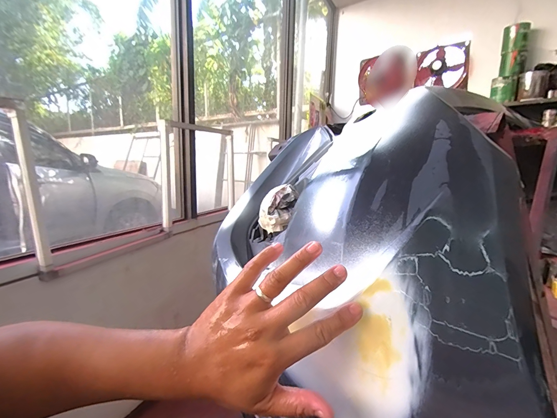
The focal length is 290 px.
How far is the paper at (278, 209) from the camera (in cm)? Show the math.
Endpoints: (286, 183), (268, 234)
Actual size ≈ 9.3 cm
Size in the image = √((286 - 268)² + (234 - 183)²) = 54 px
Distance from the camera = focal length × actual size / size in the image = 290 × 9.3 / 54 = 49.9 cm
